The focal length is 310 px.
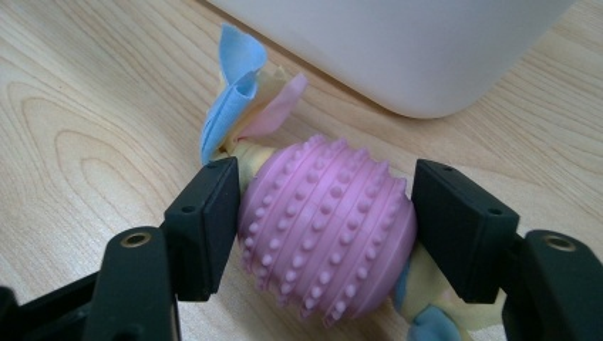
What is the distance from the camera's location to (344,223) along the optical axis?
77 millimetres

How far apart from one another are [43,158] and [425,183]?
164 mm

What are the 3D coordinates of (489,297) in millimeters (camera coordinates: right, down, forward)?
(44, 30, 72)

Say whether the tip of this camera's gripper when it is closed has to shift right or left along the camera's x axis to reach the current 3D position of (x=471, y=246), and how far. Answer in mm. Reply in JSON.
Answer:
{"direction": "right", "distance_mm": 30}

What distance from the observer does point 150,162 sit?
0.141 meters

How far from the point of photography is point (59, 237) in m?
0.127

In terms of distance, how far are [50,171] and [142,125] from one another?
4.4cm

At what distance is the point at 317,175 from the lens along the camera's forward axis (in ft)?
0.268

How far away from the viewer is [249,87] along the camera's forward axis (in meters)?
0.091

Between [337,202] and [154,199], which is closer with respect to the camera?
[337,202]

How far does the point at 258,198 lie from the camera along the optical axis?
0.085 meters

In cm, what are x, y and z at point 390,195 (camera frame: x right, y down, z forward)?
(2.4, 0.7, 8.4)

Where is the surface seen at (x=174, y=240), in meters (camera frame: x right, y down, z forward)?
(-0.028, 0.016, 0.068)

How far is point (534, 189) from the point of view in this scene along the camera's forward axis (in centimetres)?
14.0

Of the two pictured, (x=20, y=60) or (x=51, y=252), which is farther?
(x=20, y=60)

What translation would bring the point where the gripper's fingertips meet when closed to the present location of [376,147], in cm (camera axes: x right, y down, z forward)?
(2.7, -1.8, 3.4)

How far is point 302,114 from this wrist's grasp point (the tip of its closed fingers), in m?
0.054

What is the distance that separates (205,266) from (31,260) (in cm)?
10.4

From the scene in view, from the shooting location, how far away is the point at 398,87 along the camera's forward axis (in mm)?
130

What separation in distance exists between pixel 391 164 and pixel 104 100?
14.5 cm

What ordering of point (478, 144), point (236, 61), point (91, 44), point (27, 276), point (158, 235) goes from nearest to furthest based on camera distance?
point (158, 235)
point (236, 61)
point (27, 276)
point (478, 144)
point (91, 44)

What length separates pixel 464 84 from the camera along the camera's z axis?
12.1cm

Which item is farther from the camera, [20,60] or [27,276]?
[20,60]

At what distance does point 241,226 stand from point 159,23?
5.79 inches

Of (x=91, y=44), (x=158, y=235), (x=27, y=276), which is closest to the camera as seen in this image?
(x=158, y=235)

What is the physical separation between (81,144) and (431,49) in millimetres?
157

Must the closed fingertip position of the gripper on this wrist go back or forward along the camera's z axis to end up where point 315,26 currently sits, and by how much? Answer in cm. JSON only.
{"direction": "forward", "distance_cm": 1.9}
